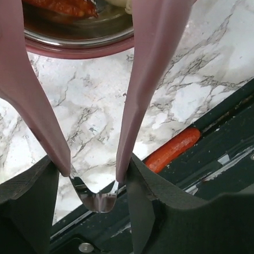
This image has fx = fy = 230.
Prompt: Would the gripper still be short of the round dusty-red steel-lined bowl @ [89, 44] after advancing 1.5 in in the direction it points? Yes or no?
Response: No.

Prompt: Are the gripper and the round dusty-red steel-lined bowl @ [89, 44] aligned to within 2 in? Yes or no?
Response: No.

